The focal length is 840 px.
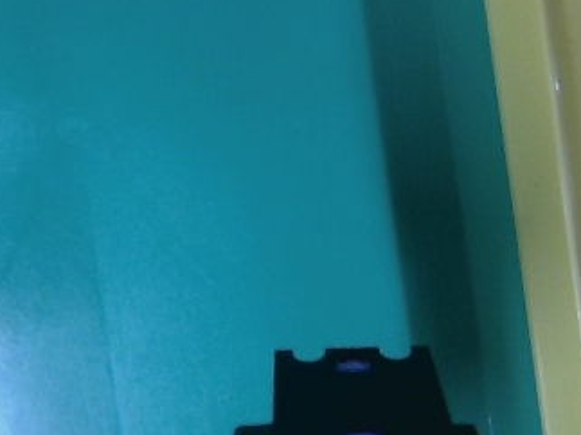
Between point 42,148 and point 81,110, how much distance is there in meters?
0.015

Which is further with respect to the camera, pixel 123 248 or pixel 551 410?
pixel 123 248

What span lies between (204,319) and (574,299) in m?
0.100

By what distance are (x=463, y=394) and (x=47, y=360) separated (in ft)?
0.387

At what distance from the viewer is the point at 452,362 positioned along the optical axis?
0.240 metres

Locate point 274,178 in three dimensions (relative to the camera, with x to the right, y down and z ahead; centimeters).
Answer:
(-0.5, -1.1, 23.5)

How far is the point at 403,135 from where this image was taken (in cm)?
23.5

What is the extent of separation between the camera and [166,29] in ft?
0.759

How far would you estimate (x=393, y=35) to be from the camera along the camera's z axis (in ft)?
0.761

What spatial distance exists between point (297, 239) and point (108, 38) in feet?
0.253

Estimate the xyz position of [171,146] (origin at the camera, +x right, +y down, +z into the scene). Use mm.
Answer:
(-33, -20, 234)

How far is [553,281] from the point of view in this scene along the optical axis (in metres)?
0.210

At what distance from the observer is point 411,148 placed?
0.235 m

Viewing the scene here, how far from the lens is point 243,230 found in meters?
0.237

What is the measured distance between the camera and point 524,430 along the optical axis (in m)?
0.229

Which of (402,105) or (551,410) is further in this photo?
(402,105)

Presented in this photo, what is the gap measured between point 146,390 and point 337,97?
99mm

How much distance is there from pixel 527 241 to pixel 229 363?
0.090 meters

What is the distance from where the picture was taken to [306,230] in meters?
0.237

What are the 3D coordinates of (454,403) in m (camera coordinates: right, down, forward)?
(0.047, 0.053, 0.241)
